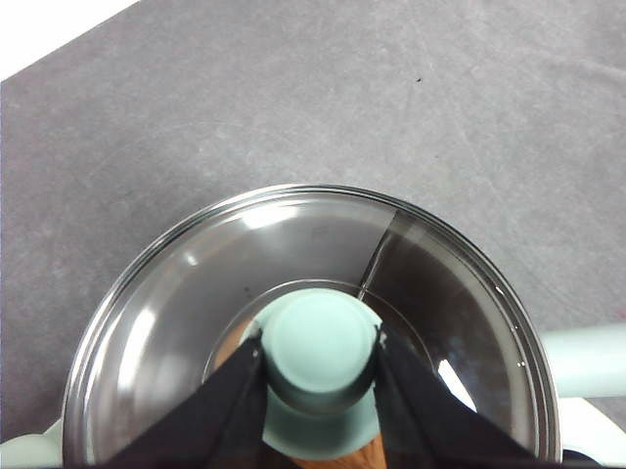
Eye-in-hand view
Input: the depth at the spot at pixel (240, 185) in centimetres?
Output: ~36.2 centimeters.
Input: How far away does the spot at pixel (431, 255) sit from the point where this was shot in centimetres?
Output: ~17.5 centimeters.
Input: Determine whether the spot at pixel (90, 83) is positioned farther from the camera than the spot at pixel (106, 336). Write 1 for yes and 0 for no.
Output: 1
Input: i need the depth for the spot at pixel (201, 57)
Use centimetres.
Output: ~42.9 centimeters.
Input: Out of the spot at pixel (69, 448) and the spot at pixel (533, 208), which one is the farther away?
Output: The spot at pixel (533, 208).
